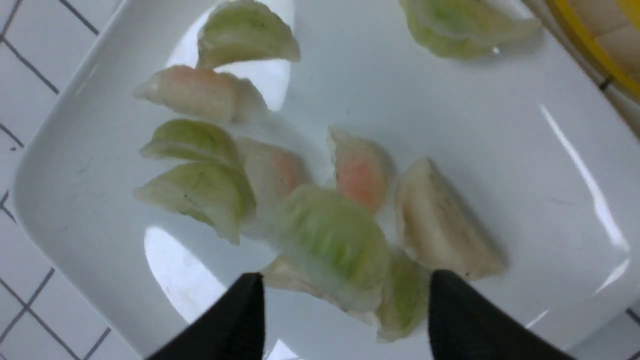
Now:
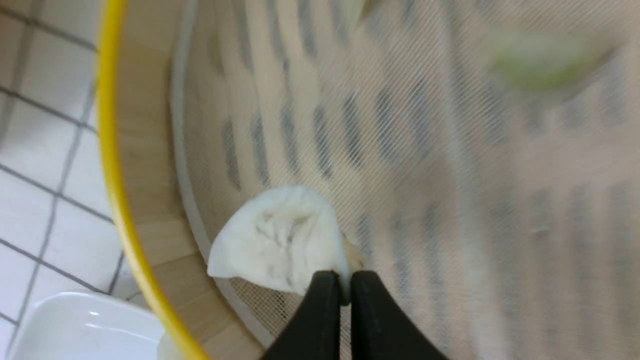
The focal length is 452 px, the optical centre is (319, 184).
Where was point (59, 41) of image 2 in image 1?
out of view
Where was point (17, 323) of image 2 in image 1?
out of view
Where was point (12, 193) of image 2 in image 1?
out of view
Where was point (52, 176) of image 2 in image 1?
out of view
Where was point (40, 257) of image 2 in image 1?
out of view
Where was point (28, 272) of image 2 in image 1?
out of view
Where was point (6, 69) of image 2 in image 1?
out of view
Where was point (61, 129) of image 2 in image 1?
out of view
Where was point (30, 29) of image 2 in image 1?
out of view
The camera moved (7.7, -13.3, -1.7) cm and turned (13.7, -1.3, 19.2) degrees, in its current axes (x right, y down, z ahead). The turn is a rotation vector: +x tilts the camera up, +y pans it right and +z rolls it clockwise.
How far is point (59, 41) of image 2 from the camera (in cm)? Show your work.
Same point in image 1: out of view, so can't triangulate
Estimated depth ≈ 21.9 cm
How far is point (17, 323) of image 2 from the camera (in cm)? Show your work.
Same point in image 1: out of view, so can't triangulate
Estimated depth ≈ 23.6 cm
